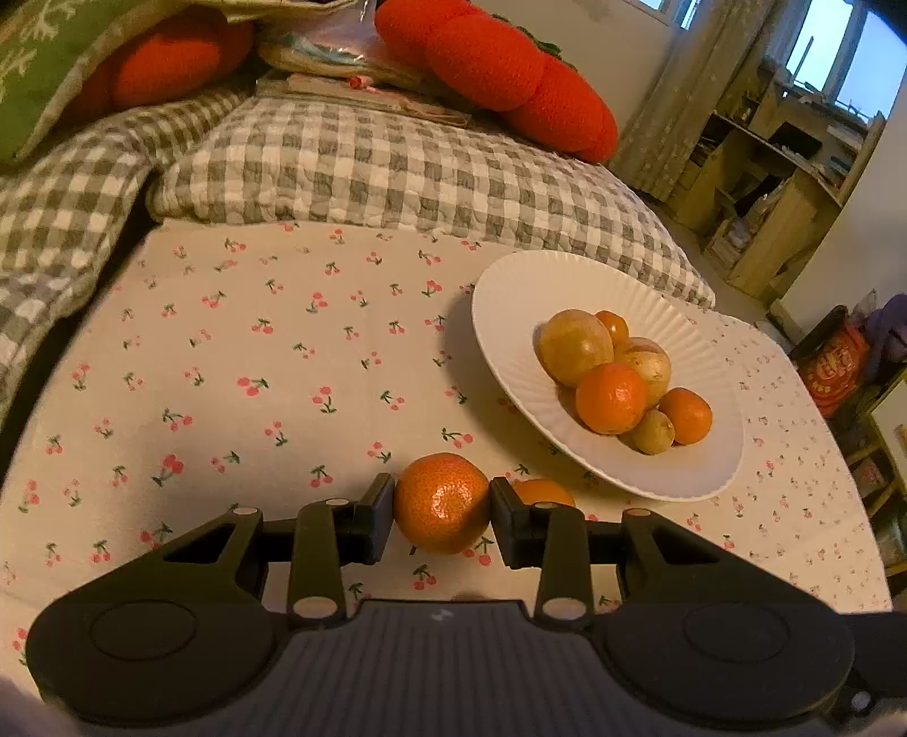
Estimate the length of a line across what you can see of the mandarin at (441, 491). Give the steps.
Actual span ≈ 3.5 cm
Opposite edges: (441, 452), (441, 554)
Span in the image = 554 - 452 = 102 px
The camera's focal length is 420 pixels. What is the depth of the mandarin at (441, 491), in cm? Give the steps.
Depth = focal length · actual span / span in the image = 420 · 3.5 / 102 = 14.4 cm
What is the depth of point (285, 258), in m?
0.28
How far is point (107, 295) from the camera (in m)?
0.22
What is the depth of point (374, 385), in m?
0.23
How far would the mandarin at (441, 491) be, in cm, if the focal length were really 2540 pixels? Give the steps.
Depth = focal length · actual span / span in the image = 2540 · 3.5 / 102 = 87.2 cm
